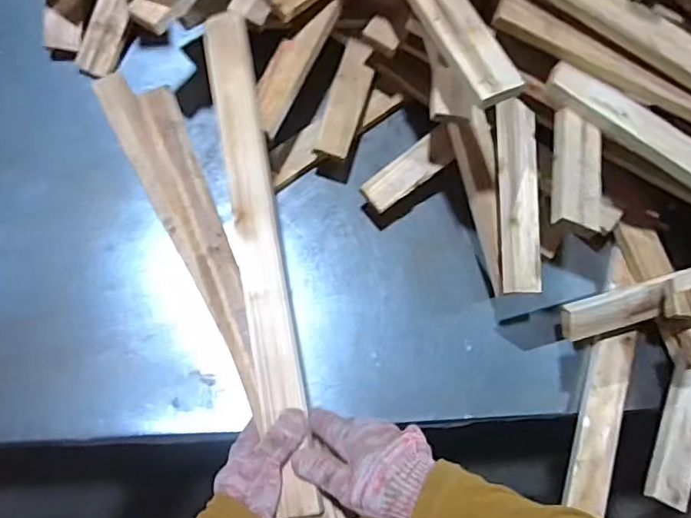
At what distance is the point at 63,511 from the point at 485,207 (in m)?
1.181

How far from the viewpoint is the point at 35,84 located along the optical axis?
0.659 metres

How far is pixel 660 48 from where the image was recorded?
551mm

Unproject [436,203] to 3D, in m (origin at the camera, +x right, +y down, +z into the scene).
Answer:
(0.105, -0.062, 0.677)

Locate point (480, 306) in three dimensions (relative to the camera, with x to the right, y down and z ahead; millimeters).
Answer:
(153, 57, 652)

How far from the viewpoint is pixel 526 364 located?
644 millimetres

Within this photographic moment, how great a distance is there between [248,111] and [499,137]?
261mm

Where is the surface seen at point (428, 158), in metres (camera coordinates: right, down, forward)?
(0.092, -0.109, 0.648)

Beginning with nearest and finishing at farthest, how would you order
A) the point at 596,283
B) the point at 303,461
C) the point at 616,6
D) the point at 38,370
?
the point at 303,461 → the point at 616,6 → the point at 38,370 → the point at 596,283

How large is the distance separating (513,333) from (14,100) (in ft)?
2.072

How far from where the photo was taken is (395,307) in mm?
647

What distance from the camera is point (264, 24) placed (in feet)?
2.021

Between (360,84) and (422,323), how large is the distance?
28.2 centimetres

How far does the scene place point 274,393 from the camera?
49.5 centimetres

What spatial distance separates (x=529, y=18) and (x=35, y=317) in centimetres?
58.8

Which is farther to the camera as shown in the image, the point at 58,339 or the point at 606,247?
the point at 606,247

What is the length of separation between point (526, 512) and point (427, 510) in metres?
0.071

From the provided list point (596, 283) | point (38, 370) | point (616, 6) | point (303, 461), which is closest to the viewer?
point (303, 461)

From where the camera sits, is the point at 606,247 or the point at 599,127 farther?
the point at 606,247

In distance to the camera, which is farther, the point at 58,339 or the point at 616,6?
the point at 58,339

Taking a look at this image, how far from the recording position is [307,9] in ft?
2.017

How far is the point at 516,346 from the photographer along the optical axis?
25.52 inches

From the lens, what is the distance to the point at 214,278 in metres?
0.560
